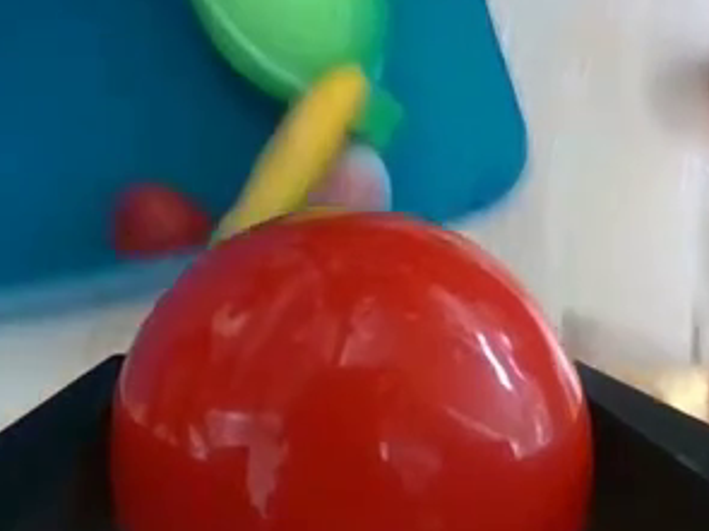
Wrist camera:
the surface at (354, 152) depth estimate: 8.2 in
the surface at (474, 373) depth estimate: 3.0 in
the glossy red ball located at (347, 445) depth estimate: 2.9 in
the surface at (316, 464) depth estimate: 2.9 in
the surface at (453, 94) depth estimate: 7.6 in
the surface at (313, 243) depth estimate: 3.2 in
